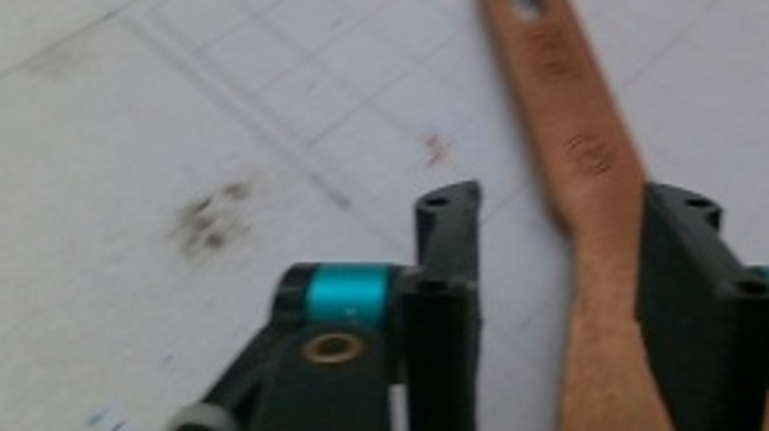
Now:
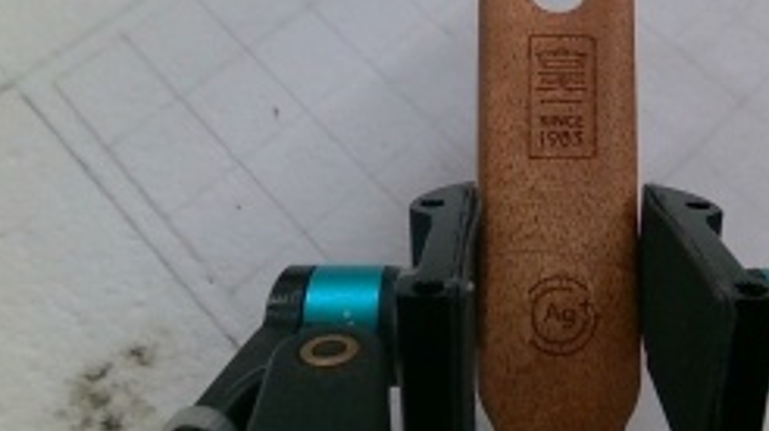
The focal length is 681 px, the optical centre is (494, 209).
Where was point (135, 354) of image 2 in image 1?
[232, 190]
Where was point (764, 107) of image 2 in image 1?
[732, 6]
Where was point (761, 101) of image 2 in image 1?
[728, 2]
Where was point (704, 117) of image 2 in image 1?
[685, 14]
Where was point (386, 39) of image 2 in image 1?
out of view
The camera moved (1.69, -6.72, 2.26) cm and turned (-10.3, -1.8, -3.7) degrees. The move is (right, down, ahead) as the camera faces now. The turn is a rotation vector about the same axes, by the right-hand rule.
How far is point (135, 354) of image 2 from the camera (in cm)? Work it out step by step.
In image 1: (232, 190)
Lens distortion: small
With the camera's turn undone = (232, 190) rotated by (10.3, 1.8, 3.7) degrees = (256, 50)
Parallax in y = 50 - 354 = -304 px
Pixels from centre = 50 - 209 = -159 px
Depth = (focal length × move down - pixels from centre × move ahead) / parallax = (681 × (-6.72) - (-159) × 2.26) / (-304) = (-4576.32 - (-359.34)) / (-304) = -4216.98 / (-304) = 13.9 cm
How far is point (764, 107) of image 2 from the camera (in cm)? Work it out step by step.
In image 1: (732, 6)
Lens distortion: small
With the camera's turn undone = (732, 6) rotated by (10.3, 1.8, 3.7) degrees = (793, -121)
Parallax in y = -121 - 107 = -228 px
Pixels from centre = -121 - 209 = -330 px
Depth = (focal length × move down - pixels from centre × move ahead) / parallax = (681 × (-6.72) - (-330) × 2.26) / (-228) = (-4576.32 - (-745.8)) / (-228) = -3830.52 / (-228) = 16.8 cm
